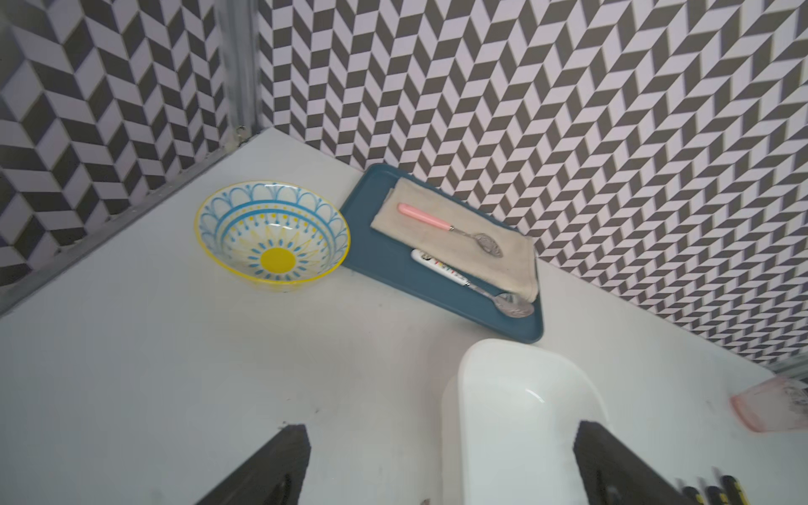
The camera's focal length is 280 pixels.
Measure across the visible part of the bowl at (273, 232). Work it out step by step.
True size: about 14.6 cm
Edge pixels: (200, 206), (343, 259)
Apparent size = sqrt((343 - 200)^2 + (259 - 206)^2) = 153 px
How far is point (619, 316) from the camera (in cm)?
53.7
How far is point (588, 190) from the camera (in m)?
0.453
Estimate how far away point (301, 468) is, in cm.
8.9
